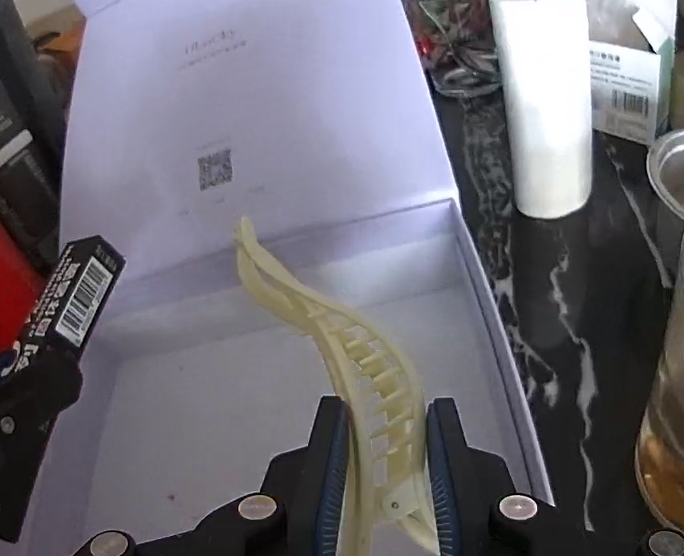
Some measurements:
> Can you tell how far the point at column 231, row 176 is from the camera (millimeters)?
Approximately 236 millimeters
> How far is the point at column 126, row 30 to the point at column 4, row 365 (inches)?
Approximately 9.6 inches
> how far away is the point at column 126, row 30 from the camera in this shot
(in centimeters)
Approximately 28.6 centimeters
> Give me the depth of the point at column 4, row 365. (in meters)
Approximately 0.150 meters
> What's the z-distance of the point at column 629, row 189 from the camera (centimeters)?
Approximately 26.3 centimeters
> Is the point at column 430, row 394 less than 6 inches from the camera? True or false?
False
